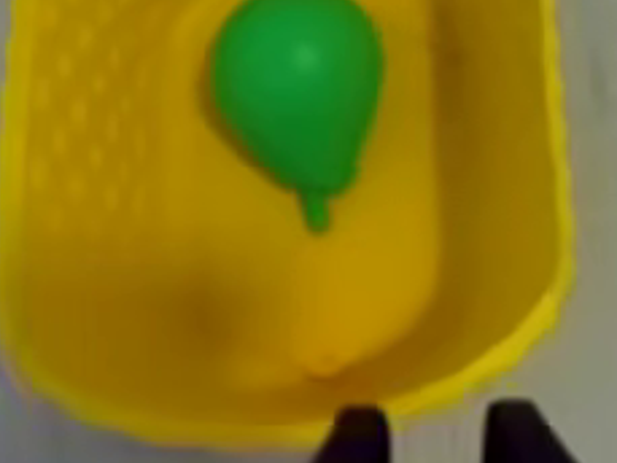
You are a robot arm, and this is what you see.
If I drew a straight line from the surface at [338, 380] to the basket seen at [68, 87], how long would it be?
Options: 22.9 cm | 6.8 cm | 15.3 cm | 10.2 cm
15.3 cm
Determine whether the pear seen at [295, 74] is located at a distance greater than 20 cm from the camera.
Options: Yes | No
Yes
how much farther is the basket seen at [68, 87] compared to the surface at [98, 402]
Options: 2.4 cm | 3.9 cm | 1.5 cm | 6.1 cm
6.1 cm
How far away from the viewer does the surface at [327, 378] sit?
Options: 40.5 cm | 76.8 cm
40.5 cm
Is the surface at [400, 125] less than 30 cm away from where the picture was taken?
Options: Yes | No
No
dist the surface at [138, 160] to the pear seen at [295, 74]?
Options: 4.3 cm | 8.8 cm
8.8 cm
